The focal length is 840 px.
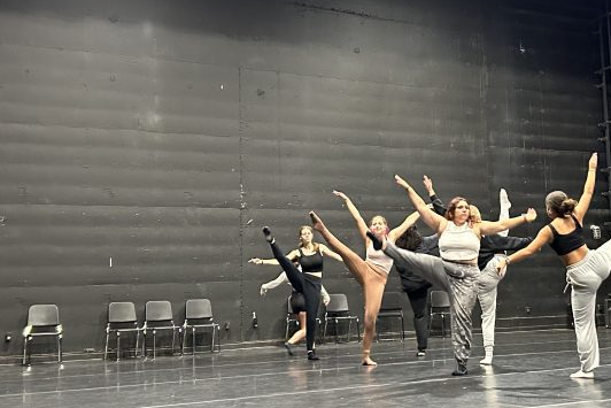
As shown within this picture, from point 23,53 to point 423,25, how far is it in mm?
6587

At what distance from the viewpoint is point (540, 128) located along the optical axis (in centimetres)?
1539

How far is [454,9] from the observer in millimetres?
14882

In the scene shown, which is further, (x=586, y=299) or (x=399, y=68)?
(x=399, y=68)

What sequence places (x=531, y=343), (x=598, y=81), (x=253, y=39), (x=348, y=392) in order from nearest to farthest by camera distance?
(x=348, y=392)
(x=531, y=343)
(x=253, y=39)
(x=598, y=81)

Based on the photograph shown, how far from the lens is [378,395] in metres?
5.93

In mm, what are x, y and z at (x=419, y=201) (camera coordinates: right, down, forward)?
(1100, -22, 7991)

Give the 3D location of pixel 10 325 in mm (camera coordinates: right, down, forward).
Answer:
(-3822, 1579, 11490)

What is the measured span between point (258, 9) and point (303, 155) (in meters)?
2.44

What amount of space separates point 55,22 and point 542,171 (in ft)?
28.7

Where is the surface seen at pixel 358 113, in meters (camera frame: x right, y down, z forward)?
(0.89, -1.52, 13.92)

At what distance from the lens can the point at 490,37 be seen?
15147mm

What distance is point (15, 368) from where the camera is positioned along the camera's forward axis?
1060cm

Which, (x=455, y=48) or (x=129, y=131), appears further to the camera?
(x=455, y=48)

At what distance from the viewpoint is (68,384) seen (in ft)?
26.8

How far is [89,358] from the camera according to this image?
38.6 feet

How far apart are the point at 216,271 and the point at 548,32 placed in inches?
314

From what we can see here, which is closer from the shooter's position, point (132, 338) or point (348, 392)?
point (348, 392)

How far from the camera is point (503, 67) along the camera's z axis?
49.8 feet

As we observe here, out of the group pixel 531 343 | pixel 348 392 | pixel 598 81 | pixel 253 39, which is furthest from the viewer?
pixel 598 81

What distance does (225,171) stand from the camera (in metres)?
12.9

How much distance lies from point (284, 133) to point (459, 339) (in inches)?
272

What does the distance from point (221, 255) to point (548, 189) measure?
6.42 m
